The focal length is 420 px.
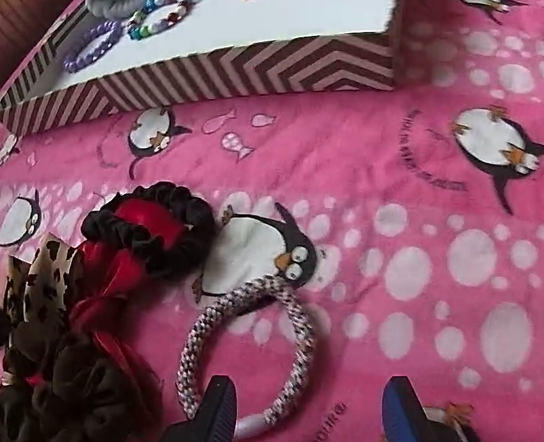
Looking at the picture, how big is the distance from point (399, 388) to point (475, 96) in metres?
0.151

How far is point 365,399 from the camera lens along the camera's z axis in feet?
0.423

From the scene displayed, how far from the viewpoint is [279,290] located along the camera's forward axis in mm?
158

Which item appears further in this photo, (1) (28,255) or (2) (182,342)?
(1) (28,255)

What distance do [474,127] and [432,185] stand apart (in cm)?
4.0

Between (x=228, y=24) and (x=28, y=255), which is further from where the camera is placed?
(x=228, y=24)

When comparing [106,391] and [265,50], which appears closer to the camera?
[106,391]

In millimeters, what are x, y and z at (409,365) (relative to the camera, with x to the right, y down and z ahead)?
(47, 48, 130)

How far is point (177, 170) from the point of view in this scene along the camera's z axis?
0.724 ft

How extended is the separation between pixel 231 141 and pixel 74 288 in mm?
107

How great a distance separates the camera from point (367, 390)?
131 mm

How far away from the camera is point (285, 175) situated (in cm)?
19.3

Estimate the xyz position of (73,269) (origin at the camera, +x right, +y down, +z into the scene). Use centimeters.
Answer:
(-9.1, 2.0, 17.5)

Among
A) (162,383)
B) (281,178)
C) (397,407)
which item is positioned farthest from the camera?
(281,178)

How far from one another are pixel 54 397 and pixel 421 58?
0.783 ft

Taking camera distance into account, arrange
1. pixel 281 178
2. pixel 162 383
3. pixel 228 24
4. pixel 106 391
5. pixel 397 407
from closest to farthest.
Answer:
pixel 397 407 < pixel 106 391 < pixel 162 383 < pixel 281 178 < pixel 228 24

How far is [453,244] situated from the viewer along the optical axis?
0.149 m

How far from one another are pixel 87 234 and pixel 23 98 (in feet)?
0.770

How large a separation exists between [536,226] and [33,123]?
352mm

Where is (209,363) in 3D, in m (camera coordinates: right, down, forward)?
(-0.025, 0.055, 0.156)

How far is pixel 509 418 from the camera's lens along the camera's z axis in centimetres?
10.8

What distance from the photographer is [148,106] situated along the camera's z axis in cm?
25.6

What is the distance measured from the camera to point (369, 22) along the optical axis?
0.239 m
